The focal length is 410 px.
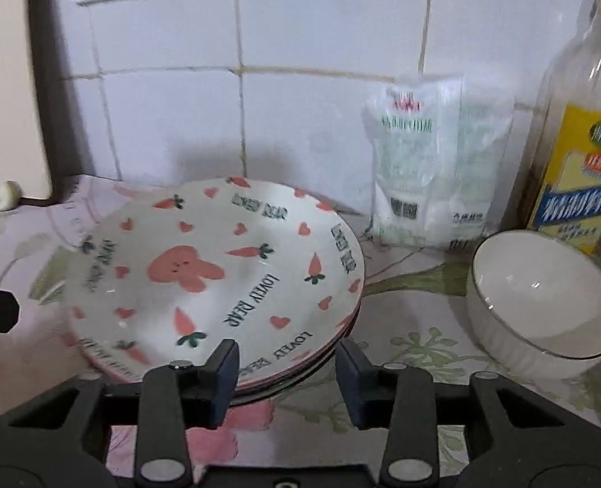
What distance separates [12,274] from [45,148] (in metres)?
0.137

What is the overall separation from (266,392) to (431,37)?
0.273 meters

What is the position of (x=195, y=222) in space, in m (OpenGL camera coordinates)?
(-0.084, 0.018, -0.329)

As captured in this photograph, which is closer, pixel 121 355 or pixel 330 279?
pixel 121 355

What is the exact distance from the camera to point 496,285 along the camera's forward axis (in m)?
0.278

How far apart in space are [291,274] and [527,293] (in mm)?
177

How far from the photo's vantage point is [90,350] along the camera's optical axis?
8.01 inches

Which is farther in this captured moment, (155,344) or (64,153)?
(64,153)

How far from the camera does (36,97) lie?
333mm

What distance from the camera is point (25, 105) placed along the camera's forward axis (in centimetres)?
33.7

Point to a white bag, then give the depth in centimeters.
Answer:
[438, 158], 30.2 centimeters

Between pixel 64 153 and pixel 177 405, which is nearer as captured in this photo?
pixel 177 405

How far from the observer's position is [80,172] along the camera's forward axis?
0.437 meters

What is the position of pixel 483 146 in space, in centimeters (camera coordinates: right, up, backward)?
(14.2, 7.6, -29.7)

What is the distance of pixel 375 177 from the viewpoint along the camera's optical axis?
1.104 ft

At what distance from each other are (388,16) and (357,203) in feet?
0.572

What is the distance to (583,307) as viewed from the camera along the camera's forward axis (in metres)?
0.251

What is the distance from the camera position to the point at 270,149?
37.7cm
